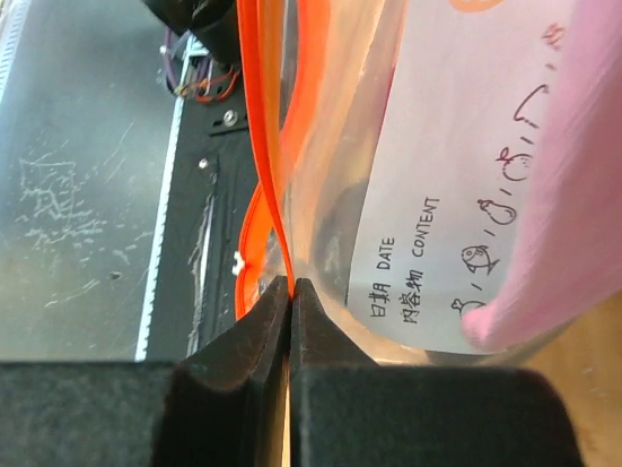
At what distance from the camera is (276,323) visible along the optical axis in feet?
0.334

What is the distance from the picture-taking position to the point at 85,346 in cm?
42.3

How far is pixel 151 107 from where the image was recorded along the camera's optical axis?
0.487m

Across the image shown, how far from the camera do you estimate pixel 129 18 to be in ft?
1.839

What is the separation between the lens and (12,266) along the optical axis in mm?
505

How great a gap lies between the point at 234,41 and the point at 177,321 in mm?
263

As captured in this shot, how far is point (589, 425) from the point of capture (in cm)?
25.1

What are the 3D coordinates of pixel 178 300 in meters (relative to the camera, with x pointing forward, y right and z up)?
(0.393, -0.118, -0.060)

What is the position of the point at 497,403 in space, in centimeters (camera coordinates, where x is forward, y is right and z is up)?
(3.2, 1.4, -1.2)

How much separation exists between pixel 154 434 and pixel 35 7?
851mm

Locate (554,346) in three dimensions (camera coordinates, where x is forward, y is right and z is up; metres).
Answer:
(0.270, 0.151, -0.070)

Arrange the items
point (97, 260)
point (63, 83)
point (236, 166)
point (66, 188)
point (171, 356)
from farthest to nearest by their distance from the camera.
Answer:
point (63, 83) > point (66, 188) > point (97, 260) > point (236, 166) > point (171, 356)

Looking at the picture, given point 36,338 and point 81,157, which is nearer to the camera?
point 36,338

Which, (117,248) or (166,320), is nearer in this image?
(166,320)

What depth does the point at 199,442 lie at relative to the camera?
1.59 inches

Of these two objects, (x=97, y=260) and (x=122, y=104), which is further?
(x=122, y=104)

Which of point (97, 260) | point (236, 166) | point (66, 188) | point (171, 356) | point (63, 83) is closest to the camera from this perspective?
point (171, 356)

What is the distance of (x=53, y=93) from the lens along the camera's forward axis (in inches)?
22.83

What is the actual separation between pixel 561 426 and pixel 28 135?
2.243ft

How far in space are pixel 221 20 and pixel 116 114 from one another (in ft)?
0.654

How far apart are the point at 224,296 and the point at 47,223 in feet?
0.881

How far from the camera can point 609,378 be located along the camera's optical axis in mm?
254
